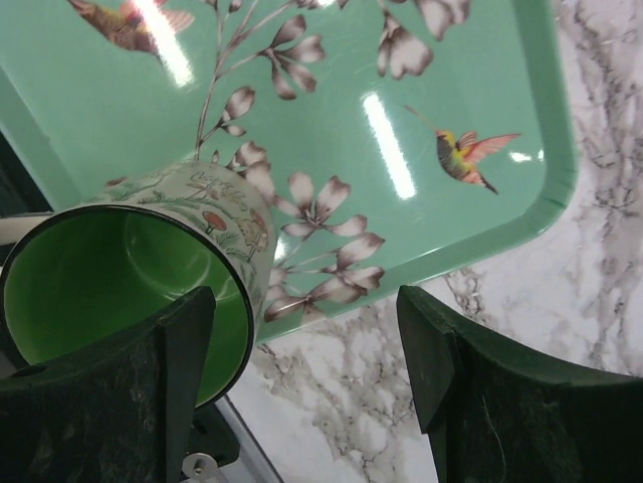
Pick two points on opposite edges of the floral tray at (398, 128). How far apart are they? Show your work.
Real size ~ 33.2 cm
Edges: (27, 170), (575, 170)
Apparent size = 575 - 27 = 548 px
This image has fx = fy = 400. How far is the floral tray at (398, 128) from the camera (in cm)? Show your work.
Distance = focal length * real size / apparent size = 400 * 33.2 / 548 = 24.2 cm
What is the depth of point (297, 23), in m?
0.222
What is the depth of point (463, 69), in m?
0.234
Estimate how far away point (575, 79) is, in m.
0.242
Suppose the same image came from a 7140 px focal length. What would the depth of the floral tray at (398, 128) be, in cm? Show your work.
Distance = focal length * real size / apparent size = 7140 * 33.2 / 548 = 432.6 cm
